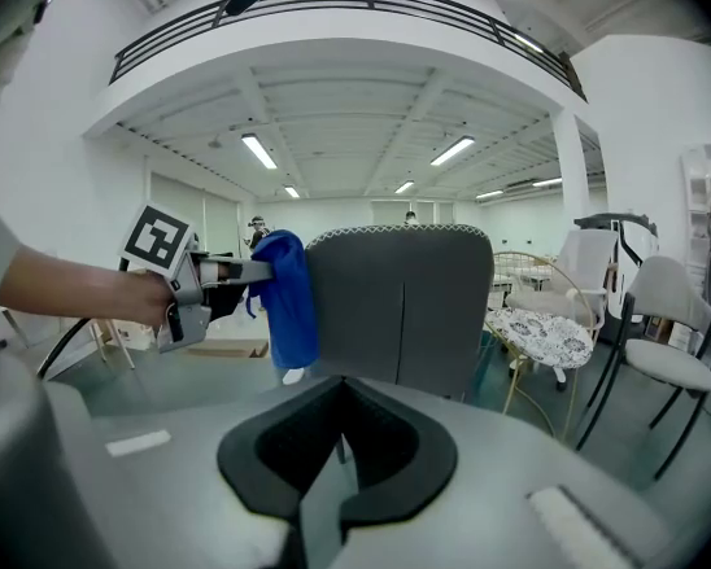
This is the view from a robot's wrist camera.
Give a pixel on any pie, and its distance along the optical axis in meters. I can't spot any pie.
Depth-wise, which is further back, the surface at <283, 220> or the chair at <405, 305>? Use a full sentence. When the surface at <283, 220> and the chair at <405, 305> are compared by camera distance, the farther is the surface at <283, 220>.
